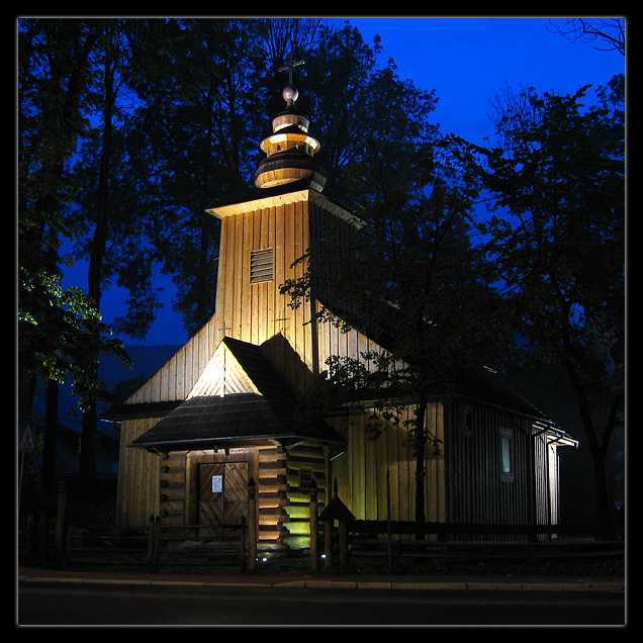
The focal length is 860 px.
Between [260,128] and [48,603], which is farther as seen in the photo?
[260,128]

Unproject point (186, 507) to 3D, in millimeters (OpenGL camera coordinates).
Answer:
(-3581, -4923, -22688)

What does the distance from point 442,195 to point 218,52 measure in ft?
79.3

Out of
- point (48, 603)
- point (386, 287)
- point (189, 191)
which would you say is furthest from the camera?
point (189, 191)

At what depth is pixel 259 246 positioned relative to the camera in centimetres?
2628

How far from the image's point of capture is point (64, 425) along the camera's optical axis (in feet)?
137

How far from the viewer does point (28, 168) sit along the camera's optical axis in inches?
826

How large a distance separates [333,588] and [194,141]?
96.2ft

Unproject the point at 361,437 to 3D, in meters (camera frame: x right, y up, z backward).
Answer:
(1.08, -3.13, -23.12)

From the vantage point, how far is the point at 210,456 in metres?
22.9

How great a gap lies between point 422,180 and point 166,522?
1125 cm

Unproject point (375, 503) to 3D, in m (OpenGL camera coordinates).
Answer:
(1.43, -4.81, -22.55)

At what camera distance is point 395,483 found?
2233 cm

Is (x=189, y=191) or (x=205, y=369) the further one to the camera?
(x=189, y=191)

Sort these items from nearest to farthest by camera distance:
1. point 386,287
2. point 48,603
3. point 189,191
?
point 48,603 → point 386,287 → point 189,191

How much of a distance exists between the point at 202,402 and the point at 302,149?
33.2 feet

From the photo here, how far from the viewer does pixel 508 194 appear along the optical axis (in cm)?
2019

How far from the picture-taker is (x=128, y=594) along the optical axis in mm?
13305

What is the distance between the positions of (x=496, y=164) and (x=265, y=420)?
8.38 m

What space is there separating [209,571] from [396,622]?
10.7m

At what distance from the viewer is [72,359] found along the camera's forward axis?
22.2m

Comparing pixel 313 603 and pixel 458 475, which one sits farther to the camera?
pixel 458 475

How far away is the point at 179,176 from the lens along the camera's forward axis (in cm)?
3928
